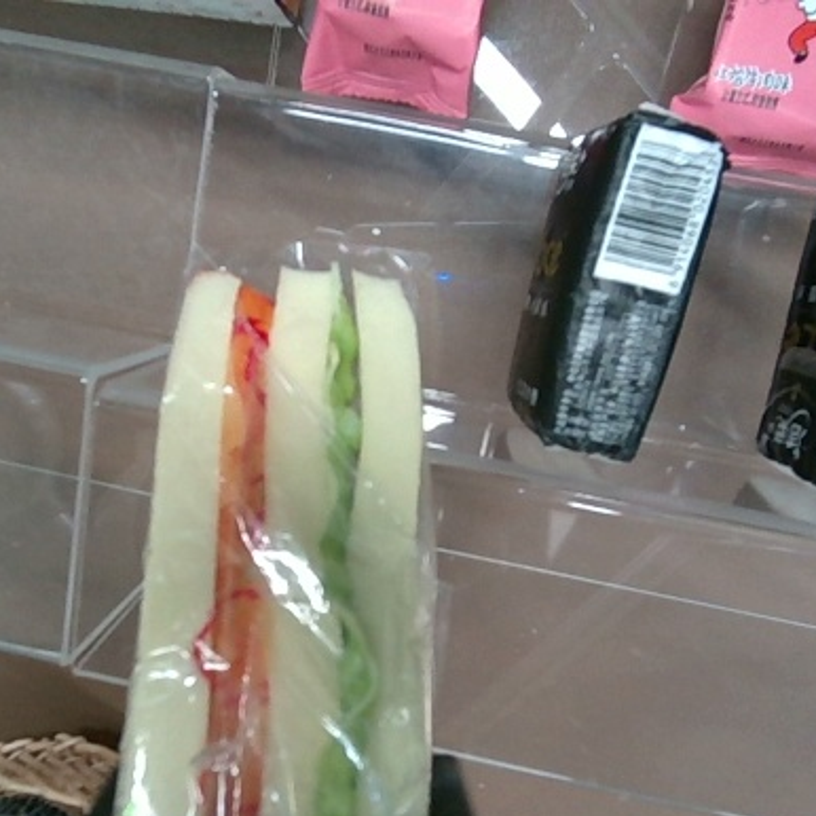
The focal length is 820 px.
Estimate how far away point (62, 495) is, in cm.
20.2
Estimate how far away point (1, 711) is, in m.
0.39
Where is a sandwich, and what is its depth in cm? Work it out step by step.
Location: (273, 793)
Opposite edges: (139, 632), (427, 660)
Size in the image = √((427 − 139)² + (660 − 632)²) = 289 px
Physical size ≈ 4.4 cm
Depth = focal length × physical size ÷ size in the image = 820 × 4.4 ÷ 289 = 12.5 cm
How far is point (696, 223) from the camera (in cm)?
17.3
